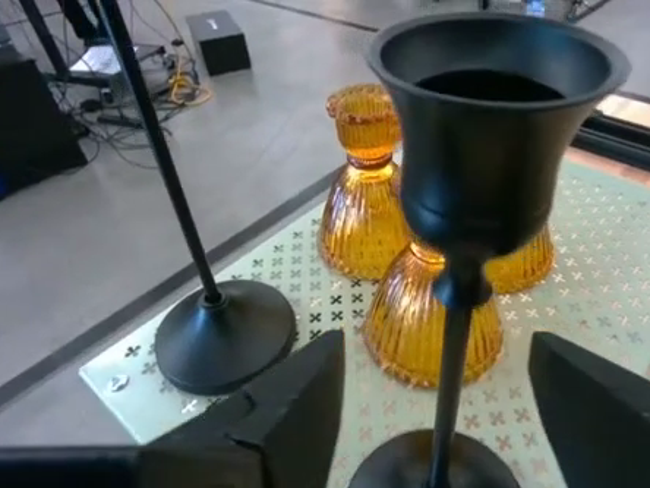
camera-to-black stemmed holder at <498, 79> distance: 3.3 inches.
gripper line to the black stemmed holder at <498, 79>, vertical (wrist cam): Up: 2.3 inches.
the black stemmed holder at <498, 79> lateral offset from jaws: Right: 0.3 inches.
